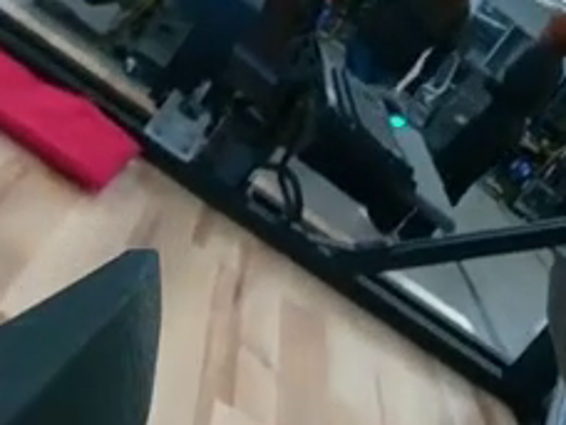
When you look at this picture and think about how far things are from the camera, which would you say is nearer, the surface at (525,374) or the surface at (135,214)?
the surface at (135,214)
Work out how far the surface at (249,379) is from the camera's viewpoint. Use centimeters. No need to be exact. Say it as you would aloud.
fifty-three centimetres
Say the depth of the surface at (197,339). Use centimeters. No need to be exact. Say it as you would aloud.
fifty-three centimetres
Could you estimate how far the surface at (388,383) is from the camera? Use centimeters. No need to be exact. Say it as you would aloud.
sixty-six centimetres
